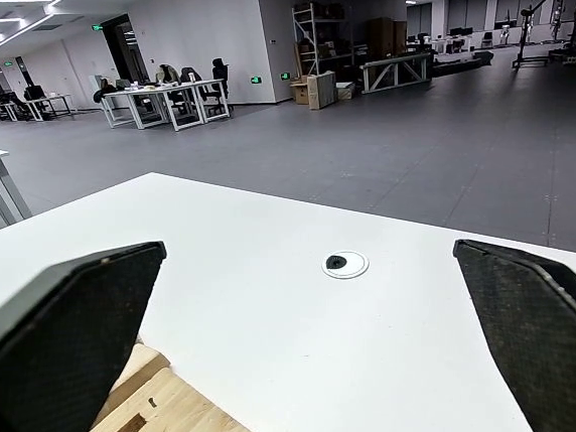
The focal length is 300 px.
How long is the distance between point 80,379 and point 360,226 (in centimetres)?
42.9

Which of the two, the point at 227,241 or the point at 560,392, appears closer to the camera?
the point at 560,392

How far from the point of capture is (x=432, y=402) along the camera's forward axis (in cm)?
21.8

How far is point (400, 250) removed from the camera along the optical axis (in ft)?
1.280

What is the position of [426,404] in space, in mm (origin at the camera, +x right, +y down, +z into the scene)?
(104, 141, 218)

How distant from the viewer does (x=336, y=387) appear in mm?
243

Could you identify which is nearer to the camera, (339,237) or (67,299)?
(67,299)

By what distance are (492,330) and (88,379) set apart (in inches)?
3.74

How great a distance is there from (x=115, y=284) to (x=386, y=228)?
0.413 m

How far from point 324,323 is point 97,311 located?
265 millimetres

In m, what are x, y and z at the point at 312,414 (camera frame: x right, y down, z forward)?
(0.019, 0.152, 0.227)

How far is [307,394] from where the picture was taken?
0.242m

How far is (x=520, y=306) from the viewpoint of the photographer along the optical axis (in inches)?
2.58

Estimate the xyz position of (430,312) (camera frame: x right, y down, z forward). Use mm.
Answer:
(141, 96, 293)

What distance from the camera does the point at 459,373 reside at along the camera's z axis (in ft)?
0.768

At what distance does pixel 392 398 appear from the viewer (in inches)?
8.93

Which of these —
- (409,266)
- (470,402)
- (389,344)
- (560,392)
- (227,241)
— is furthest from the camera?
(227,241)

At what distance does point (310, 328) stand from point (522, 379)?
0.252m

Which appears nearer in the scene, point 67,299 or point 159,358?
point 67,299

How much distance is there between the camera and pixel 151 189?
2.595ft

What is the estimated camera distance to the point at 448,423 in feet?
0.668

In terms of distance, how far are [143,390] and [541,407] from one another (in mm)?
271

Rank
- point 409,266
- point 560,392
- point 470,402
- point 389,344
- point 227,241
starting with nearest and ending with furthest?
point 560,392 → point 470,402 → point 389,344 → point 409,266 → point 227,241
